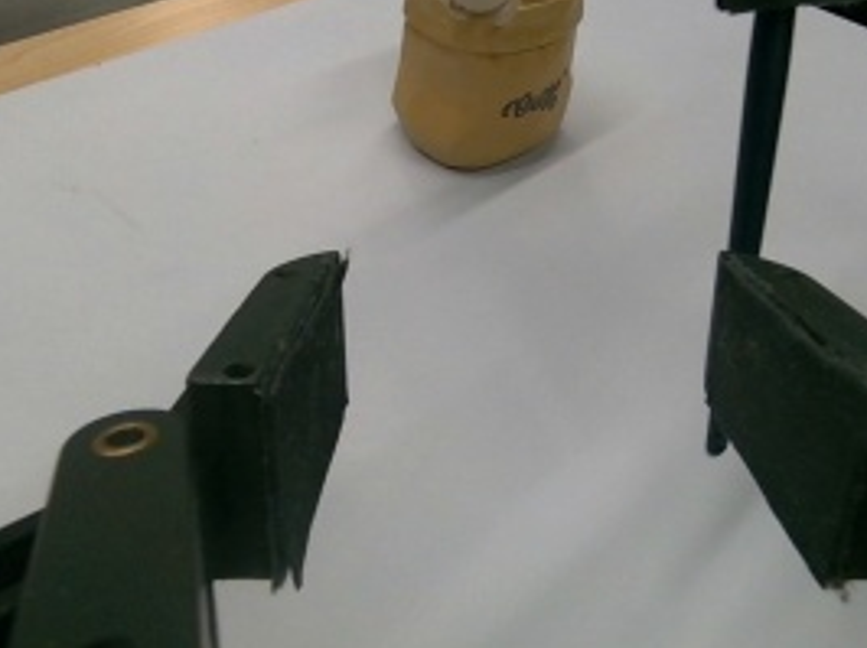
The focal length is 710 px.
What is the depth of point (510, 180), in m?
0.327
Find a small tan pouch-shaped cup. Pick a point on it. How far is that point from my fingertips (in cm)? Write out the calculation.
Where the fingertips would meet: pixel (514, 311), depth ≈ 11.4 cm
Small tan pouch-shaped cup: pixel (484, 76), depth ≈ 29.5 cm
Forward = object depth − fingertip depth = 29.5 − 11.4 = 18.1 cm
Right of the fingertips ≈ 0.3 cm
Down from the fingertips ≈ -8.6 cm
Straight-line distance = √(forward² + right² + down²) = √(18.1² + 0.3² + (-8.6)²) = 20.0 cm
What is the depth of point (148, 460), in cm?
6.3
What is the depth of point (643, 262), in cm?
29.2
